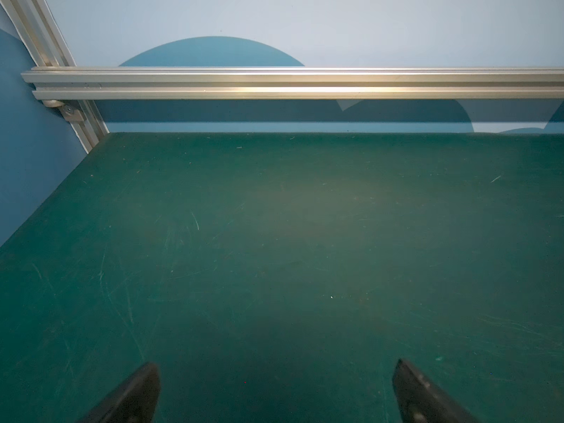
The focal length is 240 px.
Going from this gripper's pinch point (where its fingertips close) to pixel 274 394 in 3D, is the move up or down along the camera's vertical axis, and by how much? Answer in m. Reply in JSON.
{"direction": "down", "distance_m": 0.053}

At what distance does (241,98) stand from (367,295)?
27.4 centimetres

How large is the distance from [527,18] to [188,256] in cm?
50.1

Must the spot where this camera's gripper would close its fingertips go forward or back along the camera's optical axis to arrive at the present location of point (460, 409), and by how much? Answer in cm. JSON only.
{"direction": "back", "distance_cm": 2.8}

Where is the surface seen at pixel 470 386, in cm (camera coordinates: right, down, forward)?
(11.8, 10.3, 14.8)

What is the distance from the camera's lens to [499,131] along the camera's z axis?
370 mm

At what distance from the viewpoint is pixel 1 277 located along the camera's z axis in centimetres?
19.5

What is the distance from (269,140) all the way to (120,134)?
0.741 feet

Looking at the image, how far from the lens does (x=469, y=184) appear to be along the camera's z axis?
28.1 cm

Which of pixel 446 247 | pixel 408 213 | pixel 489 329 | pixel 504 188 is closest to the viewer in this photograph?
pixel 489 329

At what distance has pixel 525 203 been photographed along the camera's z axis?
26.2cm

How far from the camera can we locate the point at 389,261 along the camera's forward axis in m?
0.209

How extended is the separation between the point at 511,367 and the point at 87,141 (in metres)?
0.528

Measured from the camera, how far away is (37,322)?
0.170 m

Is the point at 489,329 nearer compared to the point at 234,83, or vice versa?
the point at 489,329

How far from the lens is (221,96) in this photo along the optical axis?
31.7 centimetres

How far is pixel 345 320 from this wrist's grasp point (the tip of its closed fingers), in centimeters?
9.6

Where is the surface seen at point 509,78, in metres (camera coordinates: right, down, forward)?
(0.290, -0.160, 0.315)

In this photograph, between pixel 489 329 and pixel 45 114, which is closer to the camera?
pixel 489 329

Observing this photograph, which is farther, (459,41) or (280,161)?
(459,41)

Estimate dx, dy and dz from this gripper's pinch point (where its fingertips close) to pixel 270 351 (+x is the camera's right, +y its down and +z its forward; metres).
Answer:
(-0.006, 0.036, 0.065)

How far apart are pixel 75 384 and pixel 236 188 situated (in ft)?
0.646

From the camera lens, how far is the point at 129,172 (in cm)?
29.0

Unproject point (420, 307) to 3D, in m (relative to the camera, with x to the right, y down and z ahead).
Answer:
(0.106, 0.069, 0.182)

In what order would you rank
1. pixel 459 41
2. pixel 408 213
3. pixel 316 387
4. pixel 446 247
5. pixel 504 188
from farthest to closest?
1. pixel 459 41
2. pixel 504 188
3. pixel 408 213
4. pixel 446 247
5. pixel 316 387

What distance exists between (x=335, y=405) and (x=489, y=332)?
124 mm

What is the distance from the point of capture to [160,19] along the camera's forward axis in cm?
30.1
